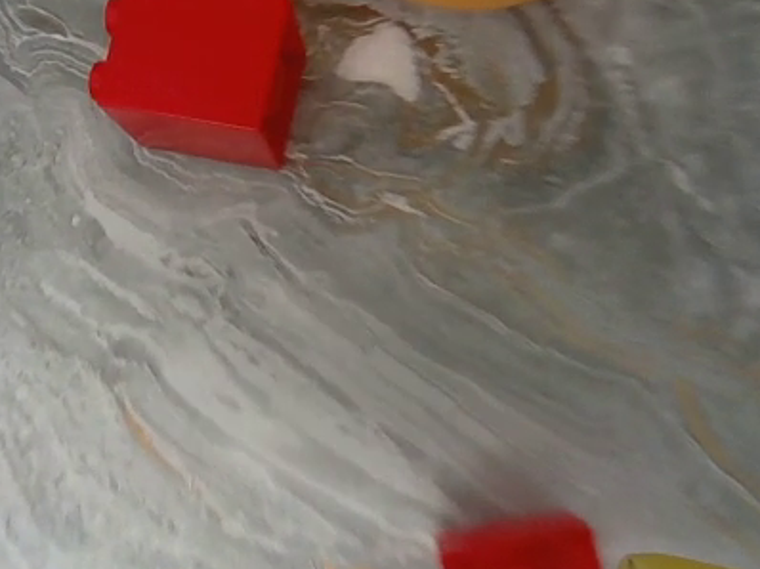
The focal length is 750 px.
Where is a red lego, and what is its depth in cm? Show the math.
Location: (199, 67)
Opposite edges: (108, 52), (302, 84)
Size in the image = √((302 − 108)² + (84 − 52)²) = 197 px
Actual size ≈ 4.6 cm
Depth = focal length × actual size ÷ size in the image = 750 × 4.6 ÷ 197 = 17.5 cm
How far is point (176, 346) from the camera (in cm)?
19.0
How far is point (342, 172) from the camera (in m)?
0.19
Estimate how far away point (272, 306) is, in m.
0.19
